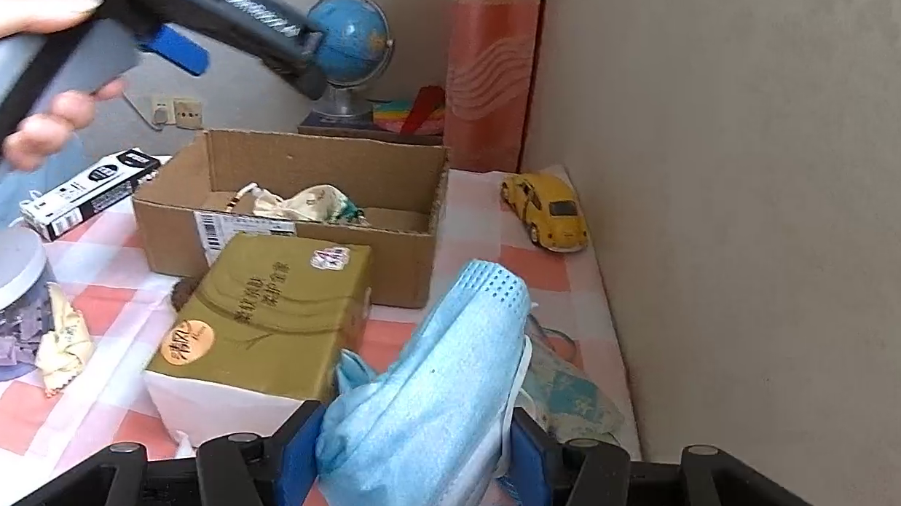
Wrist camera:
Query: Which is further off, the light blue face mask or the globe?
Result: The globe.
Query: Edge to edge, how wide is the yellow toy car?
Result: 0.052 meters.
Query: how far away is the cardboard box seen at (258, 341) from the camera in this shot
Result: 0.268 meters.
